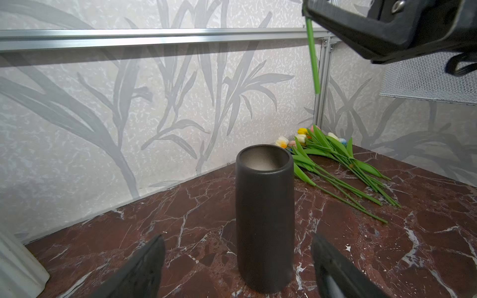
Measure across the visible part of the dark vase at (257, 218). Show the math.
Physical size ≈ 8.0 cm
Edges: (236, 218), (294, 219)
Apparent size = sqrt((294 - 236)^2 + (219 - 218)^2) = 58 px
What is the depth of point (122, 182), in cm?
49.7
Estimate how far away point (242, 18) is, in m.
0.515
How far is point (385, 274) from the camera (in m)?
0.279
